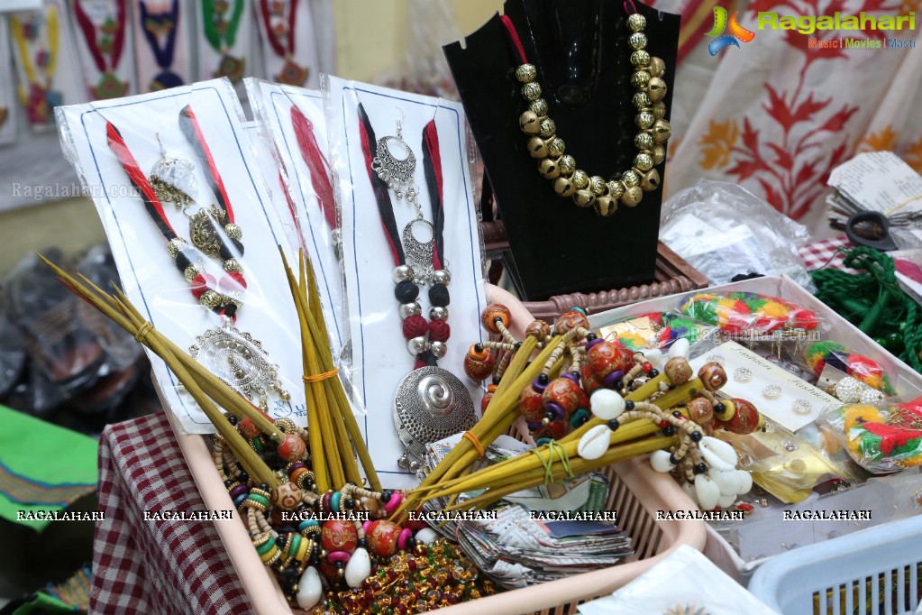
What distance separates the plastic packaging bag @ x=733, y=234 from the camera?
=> Approximately 1.15 m.
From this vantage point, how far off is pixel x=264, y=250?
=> 0.95 m.
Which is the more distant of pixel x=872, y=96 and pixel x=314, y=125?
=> My answer is pixel x=872, y=96.
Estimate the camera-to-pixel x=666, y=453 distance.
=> 0.80 m.
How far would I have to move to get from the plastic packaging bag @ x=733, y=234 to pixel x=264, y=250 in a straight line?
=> Just about 0.44 m.
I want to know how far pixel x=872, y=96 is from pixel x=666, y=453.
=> Looks like 0.79 m.
